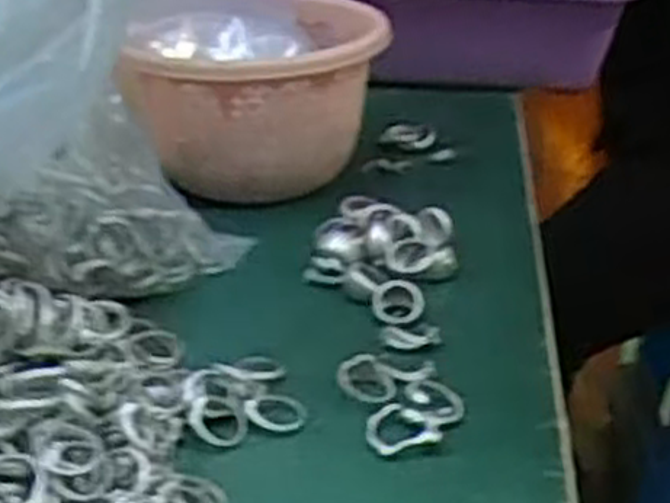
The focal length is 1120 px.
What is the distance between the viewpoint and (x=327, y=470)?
401mm

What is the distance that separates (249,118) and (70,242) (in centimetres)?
13.4

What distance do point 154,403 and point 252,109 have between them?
19.8 cm

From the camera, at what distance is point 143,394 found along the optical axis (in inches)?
16.20

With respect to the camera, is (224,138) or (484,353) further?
(224,138)

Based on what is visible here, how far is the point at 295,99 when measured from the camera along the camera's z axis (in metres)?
0.556

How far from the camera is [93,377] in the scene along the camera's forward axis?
0.384 meters

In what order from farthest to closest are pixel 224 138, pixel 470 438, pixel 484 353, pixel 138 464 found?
pixel 224 138
pixel 484 353
pixel 470 438
pixel 138 464

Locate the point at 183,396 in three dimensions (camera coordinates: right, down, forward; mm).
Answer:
(-56, 54, 415)

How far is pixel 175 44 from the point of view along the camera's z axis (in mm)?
601

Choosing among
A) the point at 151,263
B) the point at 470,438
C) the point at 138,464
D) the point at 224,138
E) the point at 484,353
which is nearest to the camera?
the point at 138,464

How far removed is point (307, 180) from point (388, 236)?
99 millimetres

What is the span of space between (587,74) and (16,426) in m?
0.504

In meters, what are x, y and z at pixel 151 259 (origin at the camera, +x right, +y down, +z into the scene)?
(-0.083, 0.004, 0.507)

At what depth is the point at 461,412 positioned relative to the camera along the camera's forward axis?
0.422 meters

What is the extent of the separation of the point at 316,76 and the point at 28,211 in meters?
0.169

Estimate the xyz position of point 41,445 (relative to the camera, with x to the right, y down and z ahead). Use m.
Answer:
(-0.094, 0.062, 0.356)

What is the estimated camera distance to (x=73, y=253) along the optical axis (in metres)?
0.473

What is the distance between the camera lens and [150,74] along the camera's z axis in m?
0.549

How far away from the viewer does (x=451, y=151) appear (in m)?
0.652

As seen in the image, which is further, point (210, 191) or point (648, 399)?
point (648, 399)

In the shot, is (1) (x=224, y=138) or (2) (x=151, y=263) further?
(1) (x=224, y=138)

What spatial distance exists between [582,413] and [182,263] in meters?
0.938
